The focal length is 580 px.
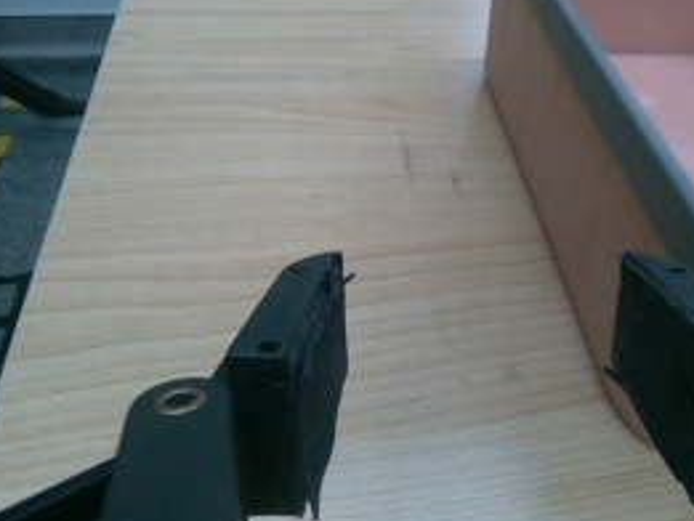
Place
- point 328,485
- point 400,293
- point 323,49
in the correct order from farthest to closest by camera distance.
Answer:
1. point 323,49
2. point 400,293
3. point 328,485

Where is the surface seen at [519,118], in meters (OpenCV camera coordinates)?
(0.080, -0.066, 0.258)

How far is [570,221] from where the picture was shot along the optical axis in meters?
0.21

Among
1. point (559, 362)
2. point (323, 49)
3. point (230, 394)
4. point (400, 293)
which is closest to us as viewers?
point (230, 394)

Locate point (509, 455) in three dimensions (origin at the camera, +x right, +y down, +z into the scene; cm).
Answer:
(5.1, 6.2, 17.6)

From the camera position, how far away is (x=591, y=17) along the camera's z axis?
317 millimetres

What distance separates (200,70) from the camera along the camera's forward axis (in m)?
0.32

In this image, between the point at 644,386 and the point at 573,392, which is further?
the point at 573,392

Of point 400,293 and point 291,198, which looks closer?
point 400,293

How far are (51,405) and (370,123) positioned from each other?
0.18 metres

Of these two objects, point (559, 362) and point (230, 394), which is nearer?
point (230, 394)

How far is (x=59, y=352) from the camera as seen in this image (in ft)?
0.68

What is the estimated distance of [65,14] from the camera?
1351 mm

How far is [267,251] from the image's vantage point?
23.5 cm

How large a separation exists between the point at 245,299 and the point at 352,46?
7.38 inches

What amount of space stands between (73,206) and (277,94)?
0.369ft

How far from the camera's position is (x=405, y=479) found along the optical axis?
0.17 metres

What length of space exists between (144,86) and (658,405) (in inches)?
11.61

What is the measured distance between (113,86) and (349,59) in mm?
124

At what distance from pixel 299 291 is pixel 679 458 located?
60mm

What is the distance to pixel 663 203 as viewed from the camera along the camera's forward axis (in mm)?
134

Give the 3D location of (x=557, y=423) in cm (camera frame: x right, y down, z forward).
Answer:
(6.9, 5.4, 18.3)

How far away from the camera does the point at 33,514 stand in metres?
0.07
